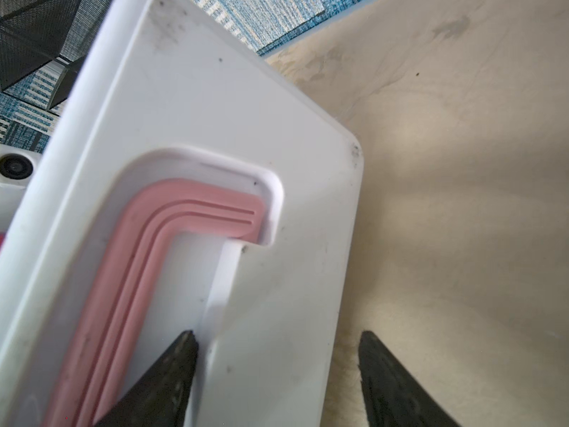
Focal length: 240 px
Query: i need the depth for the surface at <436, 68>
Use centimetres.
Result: about 17.6 cm
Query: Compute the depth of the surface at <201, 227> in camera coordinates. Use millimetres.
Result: about 90 mm
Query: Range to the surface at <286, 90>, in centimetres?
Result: about 11.0 cm
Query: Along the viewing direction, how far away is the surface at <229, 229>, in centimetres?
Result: about 9.6 cm
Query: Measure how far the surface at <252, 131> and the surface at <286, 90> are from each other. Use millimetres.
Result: about 28 mm
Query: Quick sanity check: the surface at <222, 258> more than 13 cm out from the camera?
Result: nope
